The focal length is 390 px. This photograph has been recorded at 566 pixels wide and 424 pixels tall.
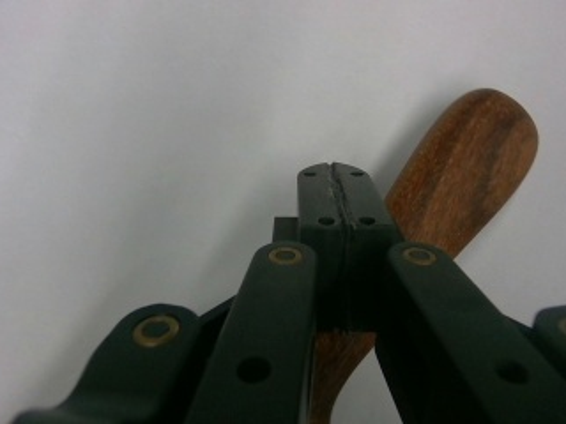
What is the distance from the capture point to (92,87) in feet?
0.404

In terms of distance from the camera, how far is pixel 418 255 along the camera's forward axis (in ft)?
0.253

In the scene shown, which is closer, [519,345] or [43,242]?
[519,345]

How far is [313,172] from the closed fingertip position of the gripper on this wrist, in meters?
0.021

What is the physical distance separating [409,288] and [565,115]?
10.3cm

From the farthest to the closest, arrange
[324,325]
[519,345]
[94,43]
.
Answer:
[94,43] → [324,325] → [519,345]

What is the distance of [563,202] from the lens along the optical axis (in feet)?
0.410

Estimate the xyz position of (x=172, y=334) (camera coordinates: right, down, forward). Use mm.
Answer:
(-17, 19, 61)

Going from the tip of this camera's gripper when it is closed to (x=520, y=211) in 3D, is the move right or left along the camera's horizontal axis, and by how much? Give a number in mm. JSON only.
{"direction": "right", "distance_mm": 65}

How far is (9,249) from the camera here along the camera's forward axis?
0.125m

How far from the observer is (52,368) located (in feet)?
0.417

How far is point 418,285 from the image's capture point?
0.067 m

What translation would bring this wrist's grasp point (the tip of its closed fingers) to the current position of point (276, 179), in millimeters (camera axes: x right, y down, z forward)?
(-17, -18, 12)

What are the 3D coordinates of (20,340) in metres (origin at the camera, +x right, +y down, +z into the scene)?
(-0.084, 0.041, 0.127)

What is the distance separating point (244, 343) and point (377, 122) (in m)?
0.091

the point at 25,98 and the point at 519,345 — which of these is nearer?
the point at 519,345

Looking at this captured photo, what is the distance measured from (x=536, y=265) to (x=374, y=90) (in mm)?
81

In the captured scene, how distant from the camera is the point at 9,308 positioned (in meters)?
0.126

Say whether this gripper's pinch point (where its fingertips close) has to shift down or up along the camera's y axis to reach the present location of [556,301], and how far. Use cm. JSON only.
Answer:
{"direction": "down", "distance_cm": 2.3}

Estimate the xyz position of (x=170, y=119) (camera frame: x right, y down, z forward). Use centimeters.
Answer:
(-3.5, -3.0, 12.4)

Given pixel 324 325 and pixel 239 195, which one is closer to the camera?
pixel 324 325

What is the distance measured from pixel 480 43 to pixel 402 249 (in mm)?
88

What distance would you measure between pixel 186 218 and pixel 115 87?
0.047m

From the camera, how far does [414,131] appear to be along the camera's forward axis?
12.4cm

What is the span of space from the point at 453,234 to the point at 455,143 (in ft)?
0.078

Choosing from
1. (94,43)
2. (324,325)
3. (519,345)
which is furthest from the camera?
(94,43)

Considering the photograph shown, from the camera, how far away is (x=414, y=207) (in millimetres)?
100
